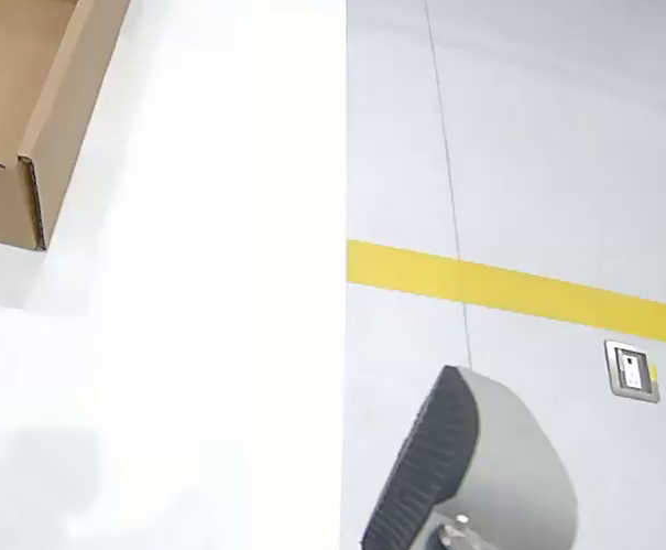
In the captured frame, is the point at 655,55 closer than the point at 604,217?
No

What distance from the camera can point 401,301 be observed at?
3.485 ft

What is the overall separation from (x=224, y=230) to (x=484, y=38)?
1450 mm

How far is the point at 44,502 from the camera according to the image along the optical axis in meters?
0.20

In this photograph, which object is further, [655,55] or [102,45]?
[655,55]

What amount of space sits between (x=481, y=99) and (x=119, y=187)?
4.217 ft

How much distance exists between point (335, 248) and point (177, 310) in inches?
3.84

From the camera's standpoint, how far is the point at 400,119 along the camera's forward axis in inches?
50.90

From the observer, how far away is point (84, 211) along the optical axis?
266 mm

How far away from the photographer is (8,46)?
295 mm

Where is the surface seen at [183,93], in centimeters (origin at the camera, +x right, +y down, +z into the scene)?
(-9.1, -11.0, 32.7)

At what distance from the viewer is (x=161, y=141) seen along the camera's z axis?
0.30 metres

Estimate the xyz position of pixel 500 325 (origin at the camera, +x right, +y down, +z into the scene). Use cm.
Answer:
(31.6, 10.8, 113.0)

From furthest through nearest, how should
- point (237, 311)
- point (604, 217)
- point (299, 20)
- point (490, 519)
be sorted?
point (604, 217) → point (299, 20) → point (237, 311) → point (490, 519)

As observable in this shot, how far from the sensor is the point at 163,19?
0.35 m

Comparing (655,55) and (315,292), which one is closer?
(315,292)

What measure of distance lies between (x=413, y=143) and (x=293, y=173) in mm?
989

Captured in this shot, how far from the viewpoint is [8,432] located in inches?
7.97

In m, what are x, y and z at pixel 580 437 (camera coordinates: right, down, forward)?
(0.454, 0.308, 1.086)

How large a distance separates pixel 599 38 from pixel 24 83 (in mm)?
1792

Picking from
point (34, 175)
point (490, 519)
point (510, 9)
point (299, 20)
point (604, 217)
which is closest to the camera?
point (490, 519)

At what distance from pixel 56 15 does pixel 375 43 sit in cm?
116.6

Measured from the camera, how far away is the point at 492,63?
59.51 inches
